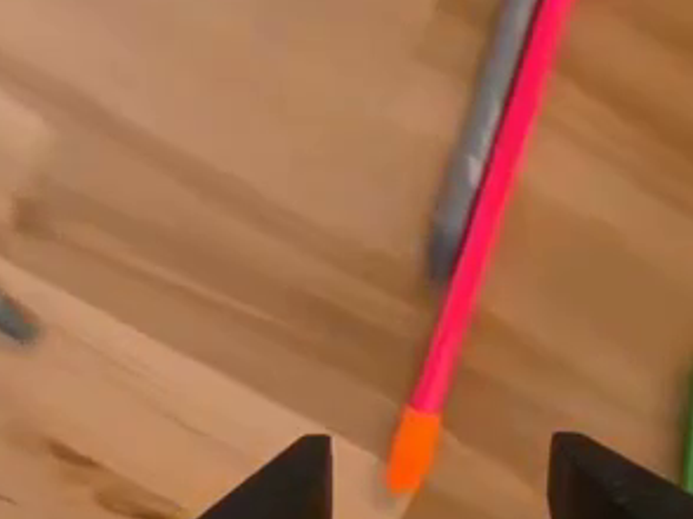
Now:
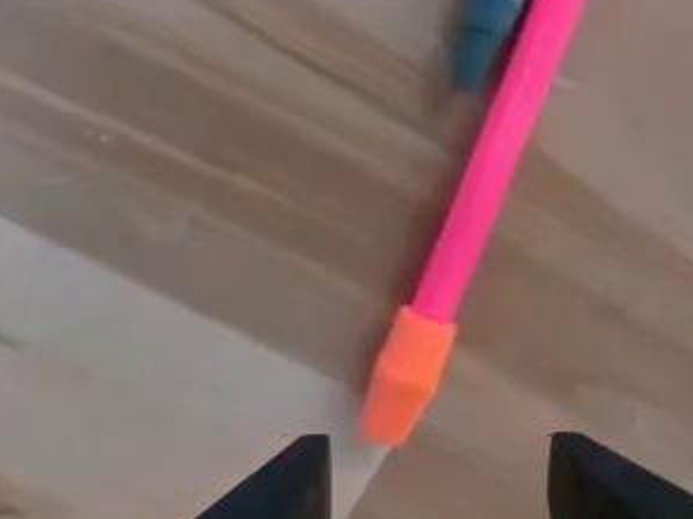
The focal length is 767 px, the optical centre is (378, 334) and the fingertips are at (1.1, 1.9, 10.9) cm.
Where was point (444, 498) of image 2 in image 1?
out of view
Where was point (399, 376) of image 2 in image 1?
[408, 447]
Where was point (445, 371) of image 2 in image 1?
[436, 445]
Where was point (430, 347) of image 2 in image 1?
[425, 429]
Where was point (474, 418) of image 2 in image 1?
[460, 480]
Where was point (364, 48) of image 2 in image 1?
[374, 259]
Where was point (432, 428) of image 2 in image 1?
[433, 486]
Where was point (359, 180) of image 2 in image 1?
[377, 333]
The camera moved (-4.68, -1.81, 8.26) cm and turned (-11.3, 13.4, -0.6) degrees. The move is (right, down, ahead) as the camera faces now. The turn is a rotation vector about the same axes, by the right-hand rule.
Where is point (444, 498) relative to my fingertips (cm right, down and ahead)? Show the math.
Match in image 1: out of view, so can't triangulate
Depth by eye ≈ 14.7 cm
Right of the camera = (x - centre x) · depth / focal length = (444 - 378) · 14.7 / 767 = 1.3 cm
Down from the camera = (y - centre y) · depth / focal length = (498 - 334) · 14.7 / 767 = 3.1 cm
From the fingertips = (right, down, depth) - fingertips = (1.3, 3.1, 14.7) - (1.1, 1.9, 10.9) = (0.2, 1.2, 3.8) cm
Between the fingers? no
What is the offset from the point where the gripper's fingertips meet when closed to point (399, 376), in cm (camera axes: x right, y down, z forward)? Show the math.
Match in image 1: (408, 447)
Lens distortion: small
Corrected for the turn = (408, 447) rotated by (11.3, -13.4, 0.6) degrees = (226, 294)
Disparity in x = 226 - 399 = -173 px
Pixels from centre = 226 - 378 = -152 px
Depth = (focal length · move right - pixels from centre · move ahead) / disparity = (767 · (-4.68) - (-152) · 8.26) / (-173) = (-3589.56 - (-1255.52)) / (-173) = -2334.04 / (-173) = 13.5 cm
Right of the camera = (x - centre x) · depth / focal length = (399 - 378) · 13.5 / 767 = 0.4 cm
Down from the camera = (y - centre y) · depth / focal length = (376 - 334) · 13.5 / 767 = 0.7 cm
From the fingertips = (right, down, depth) - fingertips = (0.4, 0.7, 13.5) - (1.1, 1.9, 10.9) = (-0.7, -1.2, 2.6) cm
Between the fingers? no
